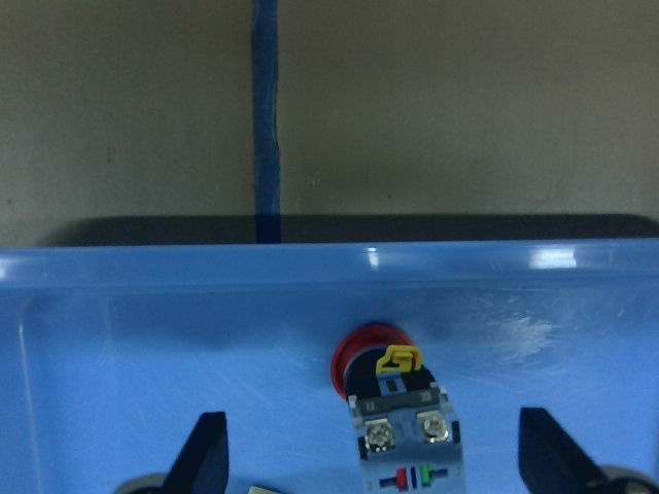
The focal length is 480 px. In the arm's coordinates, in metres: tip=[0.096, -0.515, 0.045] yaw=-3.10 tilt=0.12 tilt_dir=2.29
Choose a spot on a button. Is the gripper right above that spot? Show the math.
Button: pixel (370, 363)
Where the gripper would land: (369, 419)
Gap right in the picture ≈ 0.002 m
Gap up in the picture ≈ 0.016 m
Picture right, in the arm's axes = (cos(yaw), sin(yaw)) = (cos(-3.10), sin(-3.10)) = (-0.999, -0.042)
Picture up, in the arm's axes = (-sin(yaw), cos(yaw)) = (0.042, -0.999)
Move = gap right * picture right + gap up * picture up = 0.002 * (-0.999, -0.042) + 0.016 * (0.042, -0.999) = (-0.001, -0.016) m
New position = tip + move = (0.096, -0.515) + (-0.001, -0.016) = (0.095, -0.531) m
Distance to move = sqrt((-0.001)^2 + (-0.016)^2) = 0.016 m
Lined up (within 0.02 m)? 0.016 < 0.02, so yes
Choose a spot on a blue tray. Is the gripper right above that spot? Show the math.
Blue tray: pixel (93, 341)
Where the gripper would land: (369, 419)
Gap right in the picture ≈ -0.108 m
Gap up in the picture ≈ 0.013 m
Picture right, in the arm's axes = (cos(yaw), sin(yaw)) = (cos(-3.10), sin(-3.10)) = (-0.999, -0.042)
Picture up, in the arm's axes = (-sin(yaw), cos(yaw)) = (0.042, -0.999)
Move = gap right * picture right + gap up * picture up = -0.108 * (-0.999, -0.042) + 0.013 * (0.042, -0.999) = (0.108, -0.008) m
New position = tip + move = (0.096, -0.515) + (0.108, -0.008) = (0.204, -0.523) m
Distance to move = sqrt(0.108^2 + (-0.008)^2) = 0.108 m
Lined up (within 0.02 m)? 0.108 >= 0.02, so no
